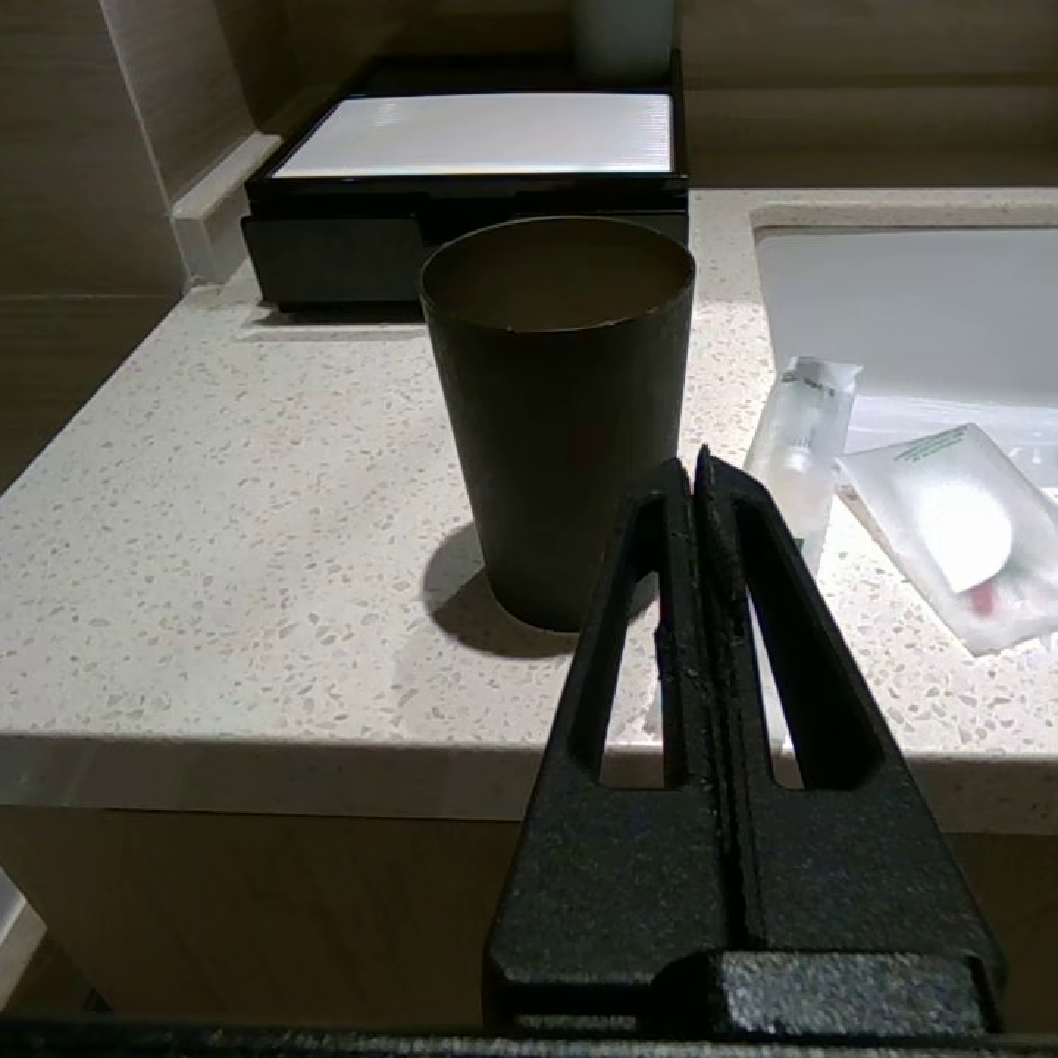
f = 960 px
Would the dark cup make it through a 43 mm-wide passage?
No.
Actual length of the dark cup, please.
129 mm.
